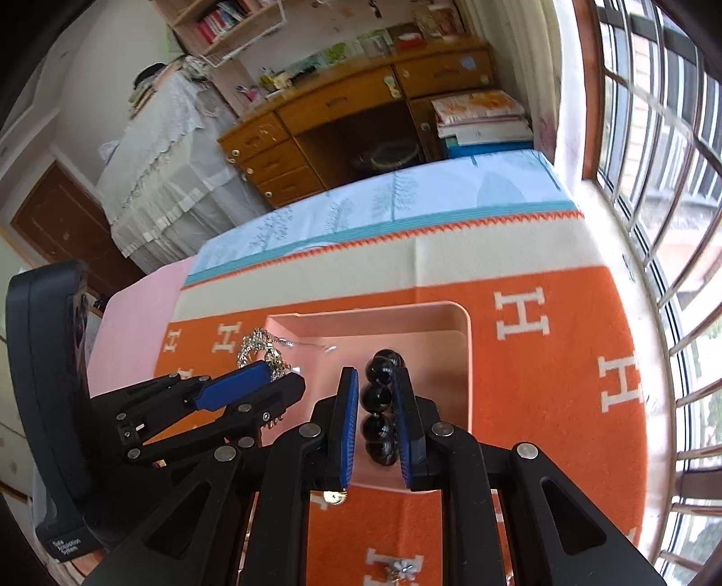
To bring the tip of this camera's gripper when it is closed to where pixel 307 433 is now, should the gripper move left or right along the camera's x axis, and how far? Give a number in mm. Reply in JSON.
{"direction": "left", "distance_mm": 20}

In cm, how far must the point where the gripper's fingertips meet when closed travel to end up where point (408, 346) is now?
11.0

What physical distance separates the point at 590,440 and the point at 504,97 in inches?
34.99

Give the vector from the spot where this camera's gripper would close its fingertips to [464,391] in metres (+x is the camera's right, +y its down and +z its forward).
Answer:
(0.070, 0.026, 0.067)

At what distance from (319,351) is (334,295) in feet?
0.215

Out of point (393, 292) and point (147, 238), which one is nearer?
point (393, 292)

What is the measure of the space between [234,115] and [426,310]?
155.5 cm

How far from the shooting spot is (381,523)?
0.172 m

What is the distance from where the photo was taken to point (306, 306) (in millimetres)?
307

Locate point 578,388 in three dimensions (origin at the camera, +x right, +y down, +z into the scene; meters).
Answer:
(0.160, 0.061, 0.163)

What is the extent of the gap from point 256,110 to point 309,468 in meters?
1.369

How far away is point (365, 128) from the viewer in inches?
44.11

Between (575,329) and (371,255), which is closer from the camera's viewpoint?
(575,329)

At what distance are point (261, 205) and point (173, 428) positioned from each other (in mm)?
1341

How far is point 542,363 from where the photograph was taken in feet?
0.608

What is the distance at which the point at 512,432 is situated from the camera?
6.75 inches

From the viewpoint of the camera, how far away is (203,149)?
988 mm

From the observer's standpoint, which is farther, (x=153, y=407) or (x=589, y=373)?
(x=589, y=373)

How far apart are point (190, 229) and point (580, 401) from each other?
1788 mm

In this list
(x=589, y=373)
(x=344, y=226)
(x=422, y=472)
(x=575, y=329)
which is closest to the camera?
(x=422, y=472)

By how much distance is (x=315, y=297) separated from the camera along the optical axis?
0.309 metres

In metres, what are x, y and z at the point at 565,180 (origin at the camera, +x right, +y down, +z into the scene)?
(0.503, -0.335, 0.532)

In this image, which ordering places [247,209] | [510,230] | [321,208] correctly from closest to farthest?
[510,230], [321,208], [247,209]

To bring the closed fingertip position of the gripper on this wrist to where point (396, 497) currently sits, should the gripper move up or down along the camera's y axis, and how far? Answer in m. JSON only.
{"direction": "down", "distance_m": 0.110}

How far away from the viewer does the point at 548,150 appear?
0.474m

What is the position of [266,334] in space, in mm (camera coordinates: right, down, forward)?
(-75, 18, 187)

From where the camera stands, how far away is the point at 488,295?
231 mm
